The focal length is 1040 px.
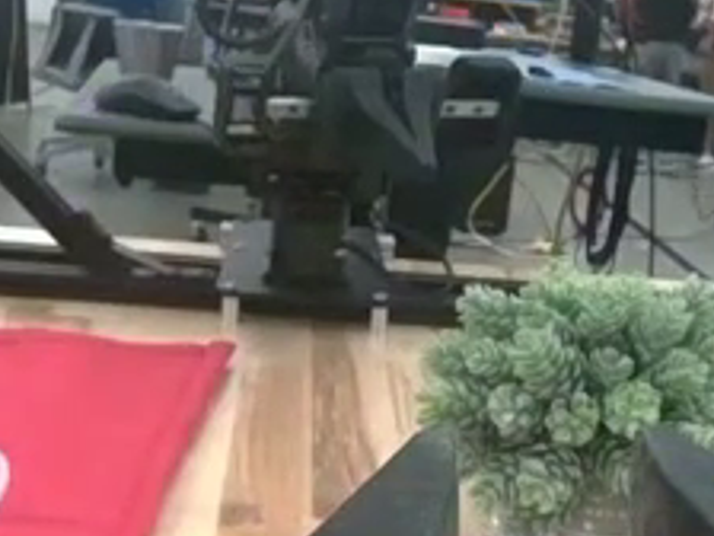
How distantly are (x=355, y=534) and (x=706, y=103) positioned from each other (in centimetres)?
127.4

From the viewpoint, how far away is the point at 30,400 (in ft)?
1.906

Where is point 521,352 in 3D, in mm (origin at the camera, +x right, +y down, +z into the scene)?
(61, 31, 376)

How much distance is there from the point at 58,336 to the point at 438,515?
62.1 cm

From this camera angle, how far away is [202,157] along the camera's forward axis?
1115 mm

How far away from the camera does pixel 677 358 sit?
0.386 meters

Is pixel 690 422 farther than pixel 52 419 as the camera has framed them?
No

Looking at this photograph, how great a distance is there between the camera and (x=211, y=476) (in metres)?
0.520

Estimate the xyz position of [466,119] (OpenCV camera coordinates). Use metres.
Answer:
(0.069, -0.092, 0.639)

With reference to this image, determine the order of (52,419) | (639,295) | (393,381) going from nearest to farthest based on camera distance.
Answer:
(639,295) < (52,419) < (393,381)

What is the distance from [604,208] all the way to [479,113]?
1.088m

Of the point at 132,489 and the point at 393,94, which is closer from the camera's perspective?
the point at 132,489

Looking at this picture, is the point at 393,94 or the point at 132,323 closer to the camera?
the point at 393,94

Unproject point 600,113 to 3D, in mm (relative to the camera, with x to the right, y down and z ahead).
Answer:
(289, -182, 1200)

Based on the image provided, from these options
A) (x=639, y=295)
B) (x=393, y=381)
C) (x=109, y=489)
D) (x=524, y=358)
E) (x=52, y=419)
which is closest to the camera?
(x=524, y=358)

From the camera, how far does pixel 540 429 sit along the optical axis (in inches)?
15.13

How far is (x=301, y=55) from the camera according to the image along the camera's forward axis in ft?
1.955

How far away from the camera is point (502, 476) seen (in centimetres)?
38.8

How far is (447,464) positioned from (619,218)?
1.566 metres

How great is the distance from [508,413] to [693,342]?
0.091m

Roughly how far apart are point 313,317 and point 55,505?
1.013 ft

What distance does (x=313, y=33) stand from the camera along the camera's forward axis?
0.622m

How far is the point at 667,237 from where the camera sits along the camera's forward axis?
4.499m
